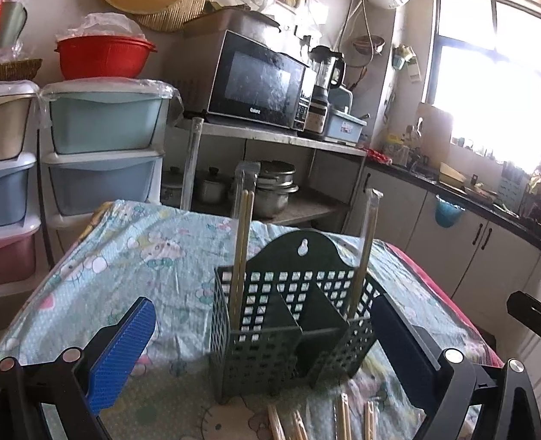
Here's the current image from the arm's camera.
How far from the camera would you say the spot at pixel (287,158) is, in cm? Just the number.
159.6
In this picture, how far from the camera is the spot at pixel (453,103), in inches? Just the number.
62.3
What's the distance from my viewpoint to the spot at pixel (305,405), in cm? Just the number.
23.1
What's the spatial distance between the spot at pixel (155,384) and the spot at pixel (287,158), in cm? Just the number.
150.3
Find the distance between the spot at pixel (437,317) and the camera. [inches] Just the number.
16.7
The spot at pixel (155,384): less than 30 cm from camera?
Yes
